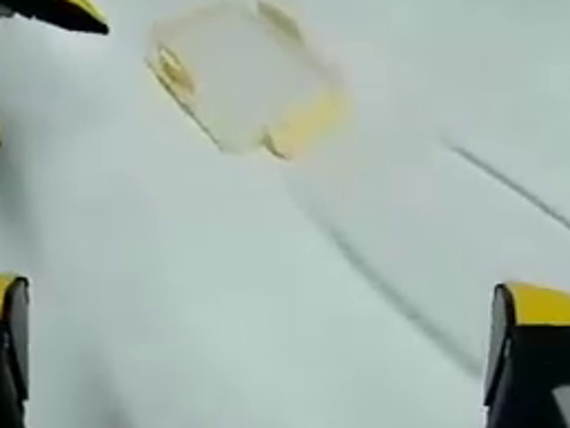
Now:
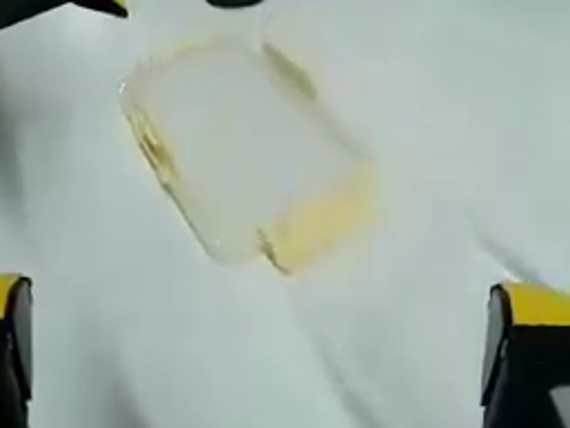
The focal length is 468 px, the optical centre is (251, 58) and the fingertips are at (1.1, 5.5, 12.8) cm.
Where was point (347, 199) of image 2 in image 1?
[332, 110]
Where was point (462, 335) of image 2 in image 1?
[437, 209]
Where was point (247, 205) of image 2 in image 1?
[249, 113]
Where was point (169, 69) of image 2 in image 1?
[181, 25]
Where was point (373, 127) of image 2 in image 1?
[353, 63]
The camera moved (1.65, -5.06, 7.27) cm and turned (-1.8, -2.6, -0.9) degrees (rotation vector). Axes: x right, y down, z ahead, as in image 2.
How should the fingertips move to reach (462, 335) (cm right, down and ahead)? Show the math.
In image 1: (437, 209)
Lens distortion: too large to triangulate
Depth by eye ≈ 16.9 cm
Right of the camera ≈ 9.6 cm
Down from the camera ≈ 12.6 cm
Offset = (right, down, depth) - fingertips = (9.6, 12.6, 16.9) - (1.1, 5.5, 12.8) = (8.5, 7.1, 4.1) cm
Between the fingers? no
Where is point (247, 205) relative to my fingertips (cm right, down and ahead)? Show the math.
In image 1: (249, 113)
Lens distortion: small
With the camera's turn undone = (249, 113) rotated by (1.8, 2.6, 0.9) degrees = (269, 98)
Disparity in y = 98 - 205 = -107 px
Pixels from centre = 98 - 58 = 40 px
Depth = (focal length × move down - pixels from centre × move ahead) / disparity = (468 × (-5.06) - 40 × 7.27) / (-107) = (-2368.08 - 290.8) / (-107) = -2658.88 / (-107) = 24.8 cm
Right of the camera ≈ -0.2 cm
Down from the camera ≈ 8.1 cm
Offset = (right, down, depth) - fingertips = (-0.2, 8.1, 24.8) - (1.1, 5.5, 12.8) = (-1.3, 2.6, 12.0) cm
Between the fingers? no
